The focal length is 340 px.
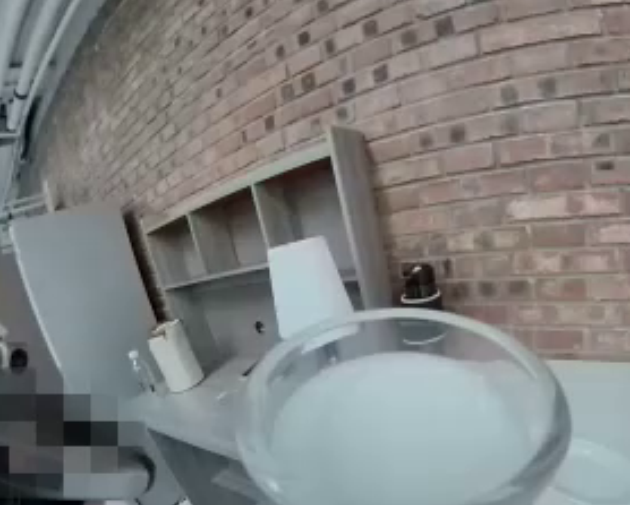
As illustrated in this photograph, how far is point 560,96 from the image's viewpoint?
559 mm

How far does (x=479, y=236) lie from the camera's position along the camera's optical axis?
27.93 inches

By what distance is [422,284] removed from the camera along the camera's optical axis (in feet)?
2.30

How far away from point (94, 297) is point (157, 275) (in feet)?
1.23

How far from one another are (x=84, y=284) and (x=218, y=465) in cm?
92.8

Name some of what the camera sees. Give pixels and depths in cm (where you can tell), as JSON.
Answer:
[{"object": "cup", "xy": [399, 438]}, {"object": "dish", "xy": [597, 474], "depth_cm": 28.9}]

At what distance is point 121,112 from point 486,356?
1888mm

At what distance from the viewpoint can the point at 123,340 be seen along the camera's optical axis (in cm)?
144.4

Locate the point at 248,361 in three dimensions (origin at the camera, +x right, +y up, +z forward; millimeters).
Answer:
(-251, -378, 1206)

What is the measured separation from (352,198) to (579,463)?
67.0 centimetres

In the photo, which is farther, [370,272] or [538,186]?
[370,272]

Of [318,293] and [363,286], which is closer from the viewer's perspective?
[318,293]

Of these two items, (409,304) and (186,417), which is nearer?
(409,304)

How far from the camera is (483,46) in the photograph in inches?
25.07

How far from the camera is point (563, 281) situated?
23.67 inches

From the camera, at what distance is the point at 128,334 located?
1.47 meters

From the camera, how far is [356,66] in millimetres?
827

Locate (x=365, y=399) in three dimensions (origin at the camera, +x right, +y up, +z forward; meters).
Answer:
(0.010, -0.030, 0.066)
